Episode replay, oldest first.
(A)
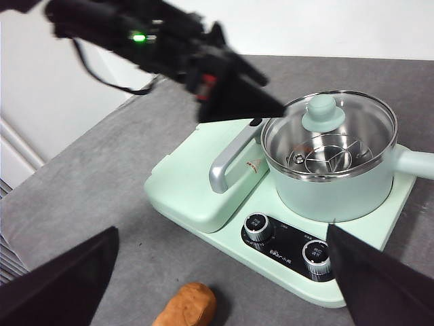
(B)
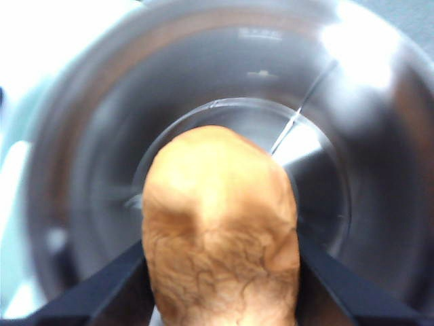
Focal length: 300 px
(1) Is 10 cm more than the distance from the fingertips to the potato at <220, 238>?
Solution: Yes
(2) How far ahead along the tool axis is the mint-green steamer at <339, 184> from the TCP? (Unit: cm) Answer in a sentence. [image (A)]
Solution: Moving straight along its axis, the tool tip reaches the level of the mint-green steamer at <339, 184> after 19.8 cm.
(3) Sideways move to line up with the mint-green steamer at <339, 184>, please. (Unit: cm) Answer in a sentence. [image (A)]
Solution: The sideways correction needed to align the end effector with the mint-green steamer at <339, 184> is 12.7 cm right.
